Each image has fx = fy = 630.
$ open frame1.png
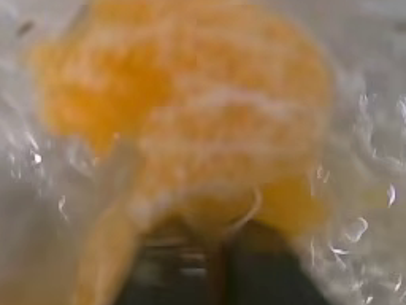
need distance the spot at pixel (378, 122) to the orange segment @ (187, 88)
4.1 centimetres

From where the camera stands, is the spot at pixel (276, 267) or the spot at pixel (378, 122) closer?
The spot at pixel (276, 267)

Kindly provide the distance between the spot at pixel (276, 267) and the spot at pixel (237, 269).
0.5 centimetres

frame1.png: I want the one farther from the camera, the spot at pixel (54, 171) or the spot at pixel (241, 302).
The spot at pixel (54, 171)

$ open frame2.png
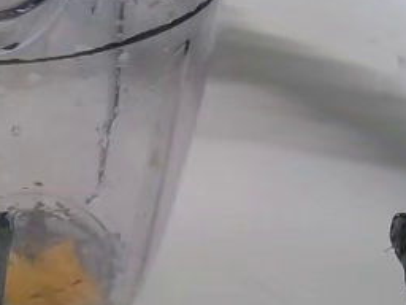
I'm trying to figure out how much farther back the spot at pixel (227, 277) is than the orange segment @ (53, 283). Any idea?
8.8 centimetres

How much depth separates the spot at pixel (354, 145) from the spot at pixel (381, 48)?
9.3 centimetres

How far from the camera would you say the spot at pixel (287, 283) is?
28.5 centimetres

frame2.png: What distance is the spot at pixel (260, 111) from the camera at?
38.6 centimetres

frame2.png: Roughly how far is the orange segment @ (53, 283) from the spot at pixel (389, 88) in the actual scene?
30.1 centimetres

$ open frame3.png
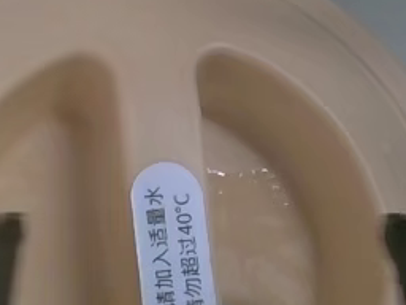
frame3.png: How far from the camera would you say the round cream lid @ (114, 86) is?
11.3 centimetres

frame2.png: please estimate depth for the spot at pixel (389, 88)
42.8 centimetres

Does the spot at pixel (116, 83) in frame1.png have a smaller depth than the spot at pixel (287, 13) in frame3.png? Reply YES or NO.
YES

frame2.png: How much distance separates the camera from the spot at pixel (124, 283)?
23.2 centimetres

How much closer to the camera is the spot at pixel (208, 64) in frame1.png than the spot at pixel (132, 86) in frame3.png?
2.3 centimetres

